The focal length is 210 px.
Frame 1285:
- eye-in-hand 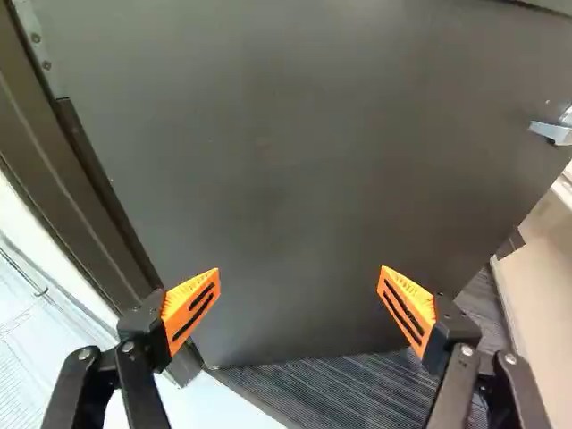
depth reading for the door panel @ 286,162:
0.351 m
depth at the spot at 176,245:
0.435 m
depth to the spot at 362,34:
0.256 m
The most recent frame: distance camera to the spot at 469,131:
0.347 m
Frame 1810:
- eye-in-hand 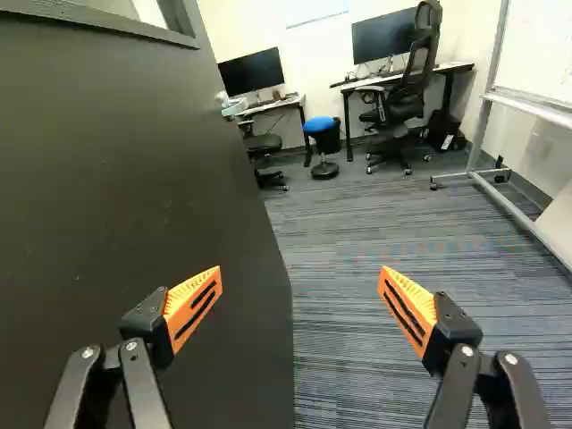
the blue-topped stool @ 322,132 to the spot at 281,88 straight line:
1.092 m
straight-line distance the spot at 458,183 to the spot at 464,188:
0.075 m
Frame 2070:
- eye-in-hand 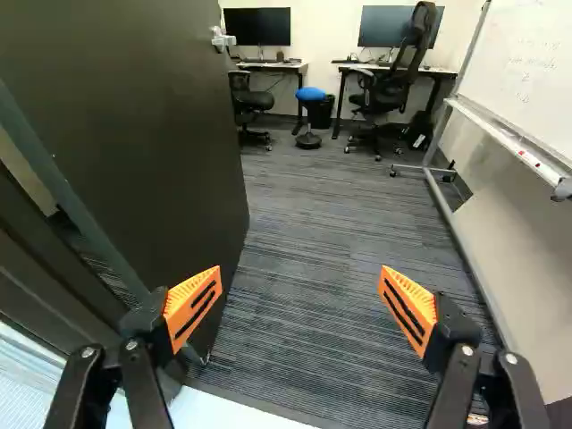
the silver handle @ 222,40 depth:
0.759 m
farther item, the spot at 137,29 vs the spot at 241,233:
the spot at 241,233
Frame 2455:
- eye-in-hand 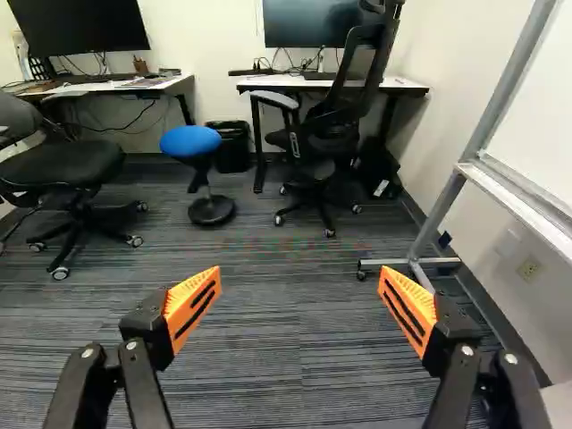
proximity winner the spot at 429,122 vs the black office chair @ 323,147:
the black office chair @ 323,147
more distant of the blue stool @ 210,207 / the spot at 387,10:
the blue stool @ 210,207
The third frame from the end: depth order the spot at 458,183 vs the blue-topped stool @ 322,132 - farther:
the blue-topped stool @ 322,132
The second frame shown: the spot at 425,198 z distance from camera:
1.683 m
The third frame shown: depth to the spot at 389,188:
1.873 m
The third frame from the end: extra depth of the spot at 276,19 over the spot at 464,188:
0.582 m
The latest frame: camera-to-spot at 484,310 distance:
0.990 m
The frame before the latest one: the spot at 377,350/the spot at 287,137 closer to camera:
the spot at 377,350
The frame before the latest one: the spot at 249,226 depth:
1.470 m
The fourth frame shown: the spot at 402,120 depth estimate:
1.685 m
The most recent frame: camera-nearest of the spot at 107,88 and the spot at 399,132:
the spot at 107,88
